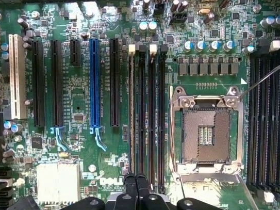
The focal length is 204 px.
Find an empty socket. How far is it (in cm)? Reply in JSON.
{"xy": [206, 132], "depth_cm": 21.3}
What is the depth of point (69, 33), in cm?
21.5
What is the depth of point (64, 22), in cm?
21.4
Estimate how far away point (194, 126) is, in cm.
21.3
